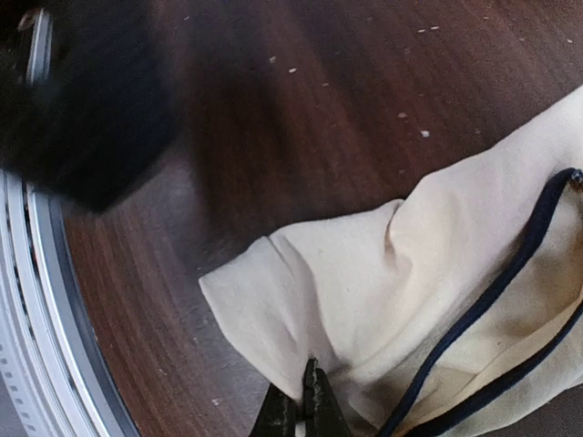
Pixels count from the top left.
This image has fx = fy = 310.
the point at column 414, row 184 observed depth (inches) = 4
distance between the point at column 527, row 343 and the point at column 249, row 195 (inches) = 4
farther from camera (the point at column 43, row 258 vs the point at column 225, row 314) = point at column 43, row 258
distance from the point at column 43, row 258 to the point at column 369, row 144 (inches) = 7
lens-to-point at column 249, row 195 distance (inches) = 4
